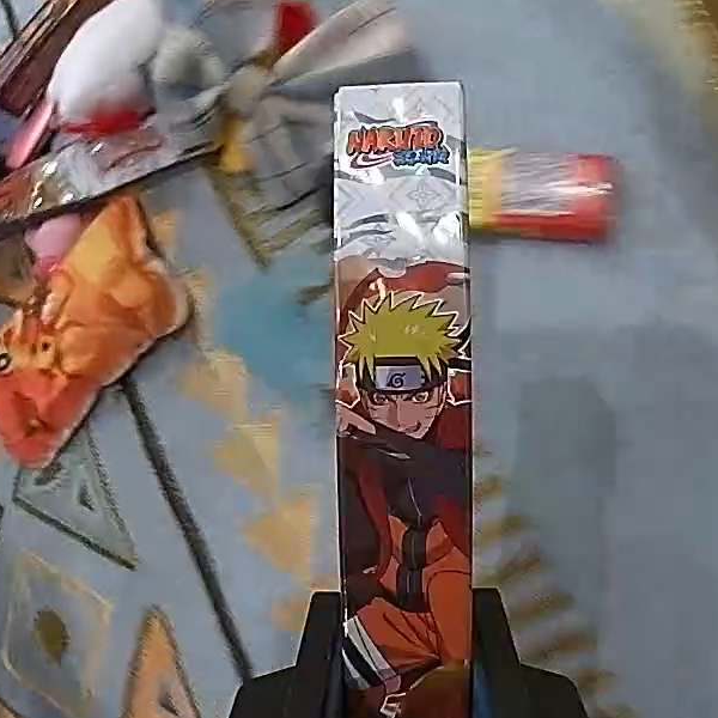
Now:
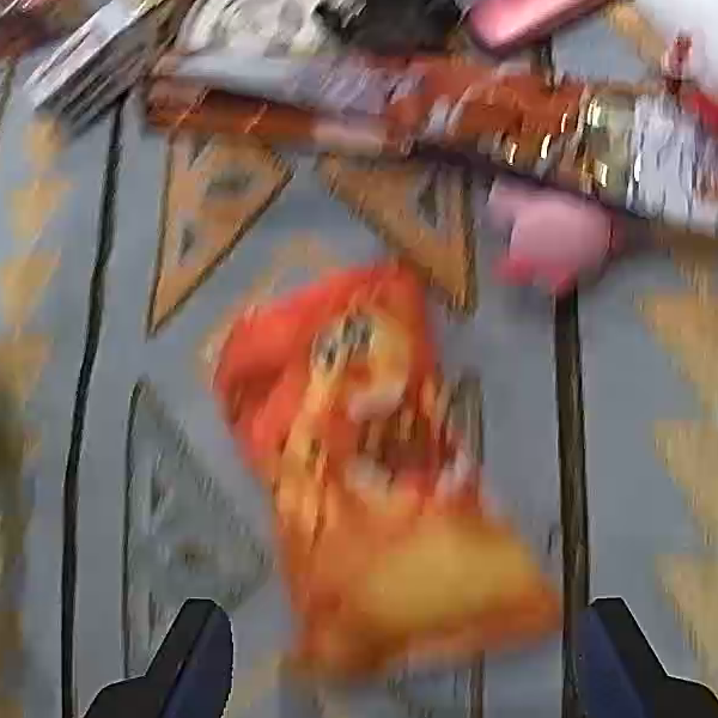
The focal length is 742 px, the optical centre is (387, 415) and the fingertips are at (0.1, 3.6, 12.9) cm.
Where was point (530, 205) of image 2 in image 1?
[37, 231]
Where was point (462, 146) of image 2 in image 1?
out of view
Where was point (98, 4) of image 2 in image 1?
out of view
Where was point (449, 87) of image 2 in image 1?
out of view
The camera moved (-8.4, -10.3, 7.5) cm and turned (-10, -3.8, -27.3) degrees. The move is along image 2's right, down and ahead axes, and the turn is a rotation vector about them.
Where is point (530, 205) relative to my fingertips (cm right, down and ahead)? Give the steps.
In image 1: (37, 231)
Lens distortion: too large to triangulate
Depth: about 14.4 cm
Right of the camera: about 2.9 cm
Down from the camera: about -4.3 cm
From the fingertips = (right, down, depth) - fingertips = (2.9, -4.3, 14.4) - (0.1, 3.6, 12.9) = (2.8, -7.9, 1.5) cm
Is that point where the fingertips would close? no
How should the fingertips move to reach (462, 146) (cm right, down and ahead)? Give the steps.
In image 1: out of view, so can't triangulate
Depth: about 14.3 cm
Right of the camera: about 1.5 cm
Down from the camera: about -5.5 cm
From the fingertips = (right, down, depth) - fingertips = (1.5, -5.5, 14.3) - (0.1, 3.6, 12.9) = (1.4, -9.1, 1.4) cm
Is that point where the fingertips would close? no
